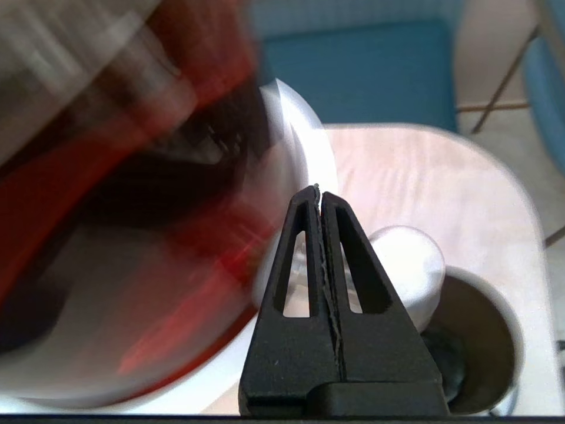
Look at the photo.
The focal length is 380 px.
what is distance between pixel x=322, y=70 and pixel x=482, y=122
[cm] 55.5
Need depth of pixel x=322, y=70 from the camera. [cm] 102.1
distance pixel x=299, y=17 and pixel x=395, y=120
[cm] 44.7
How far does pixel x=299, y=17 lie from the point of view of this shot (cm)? 107.5
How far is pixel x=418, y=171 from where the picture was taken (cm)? 46.2
